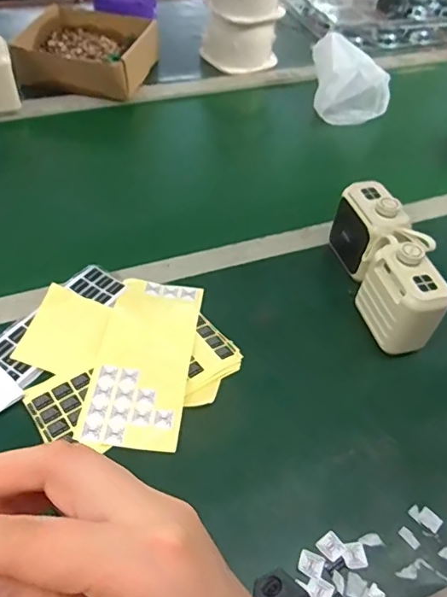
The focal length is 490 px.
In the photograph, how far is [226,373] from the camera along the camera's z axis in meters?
0.498

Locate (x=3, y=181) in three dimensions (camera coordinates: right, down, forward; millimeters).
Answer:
(-353, -186, 792)

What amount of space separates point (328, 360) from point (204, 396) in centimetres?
14.7

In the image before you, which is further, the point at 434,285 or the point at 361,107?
the point at 361,107

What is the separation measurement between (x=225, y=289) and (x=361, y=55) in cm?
54.4

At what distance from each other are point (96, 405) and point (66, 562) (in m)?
0.343

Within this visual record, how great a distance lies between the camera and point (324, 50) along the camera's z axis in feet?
2.983

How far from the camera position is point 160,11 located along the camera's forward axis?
1.274 m

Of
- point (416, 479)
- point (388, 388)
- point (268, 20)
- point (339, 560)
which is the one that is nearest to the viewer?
point (339, 560)

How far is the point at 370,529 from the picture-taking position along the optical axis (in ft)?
1.338

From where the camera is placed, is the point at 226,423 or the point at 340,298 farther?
the point at 340,298

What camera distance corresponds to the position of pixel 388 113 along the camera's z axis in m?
0.904

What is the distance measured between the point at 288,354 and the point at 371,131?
56.3 centimetres

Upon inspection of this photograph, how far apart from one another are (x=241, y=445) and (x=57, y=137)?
611 millimetres

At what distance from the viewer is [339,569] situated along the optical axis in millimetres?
384

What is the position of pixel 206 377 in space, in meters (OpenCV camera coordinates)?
(-0.018, 0.081, 0.491)

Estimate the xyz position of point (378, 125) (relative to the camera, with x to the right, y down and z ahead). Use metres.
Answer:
(0.281, -0.311, 0.907)

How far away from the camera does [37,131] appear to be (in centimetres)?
81.6

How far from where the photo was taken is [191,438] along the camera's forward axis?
17.66 inches

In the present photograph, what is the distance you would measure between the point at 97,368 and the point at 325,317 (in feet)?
0.856

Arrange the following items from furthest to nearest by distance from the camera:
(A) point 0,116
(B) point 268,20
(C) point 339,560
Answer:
1. (B) point 268,20
2. (A) point 0,116
3. (C) point 339,560

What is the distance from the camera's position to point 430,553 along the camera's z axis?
0.395 metres
